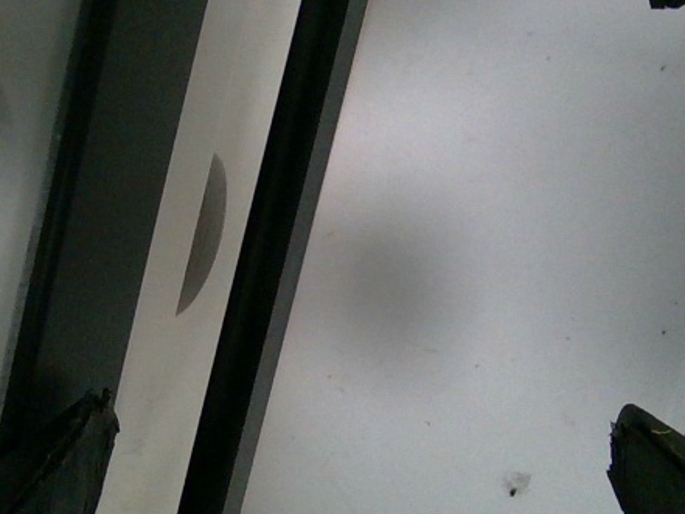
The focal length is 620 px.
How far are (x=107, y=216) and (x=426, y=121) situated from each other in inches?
6.86

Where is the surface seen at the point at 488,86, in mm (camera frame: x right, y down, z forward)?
(56, -65, 243)

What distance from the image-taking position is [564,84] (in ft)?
0.78

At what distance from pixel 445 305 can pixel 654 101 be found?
10.5 cm

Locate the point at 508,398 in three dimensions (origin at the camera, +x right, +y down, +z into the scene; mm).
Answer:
(63, 54, 241)

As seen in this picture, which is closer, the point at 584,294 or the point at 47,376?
the point at 47,376

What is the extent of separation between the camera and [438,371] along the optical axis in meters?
0.25

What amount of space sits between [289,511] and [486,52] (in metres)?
0.20

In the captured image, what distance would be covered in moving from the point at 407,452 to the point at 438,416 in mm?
19

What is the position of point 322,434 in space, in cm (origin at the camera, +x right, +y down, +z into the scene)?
(-0.8, 7.3, 25.4)

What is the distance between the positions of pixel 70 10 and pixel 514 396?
20.9 centimetres

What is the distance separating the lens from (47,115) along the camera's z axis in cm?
8.0

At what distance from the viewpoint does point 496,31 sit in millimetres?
242

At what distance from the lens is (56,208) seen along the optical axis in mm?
84

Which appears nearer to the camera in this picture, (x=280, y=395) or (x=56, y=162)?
(x=56, y=162)

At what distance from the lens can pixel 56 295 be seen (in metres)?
0.09

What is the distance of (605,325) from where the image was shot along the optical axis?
235 mm

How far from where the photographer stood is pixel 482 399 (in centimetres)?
24.3

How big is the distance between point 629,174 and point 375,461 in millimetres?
146

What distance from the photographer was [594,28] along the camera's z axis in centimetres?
23.6
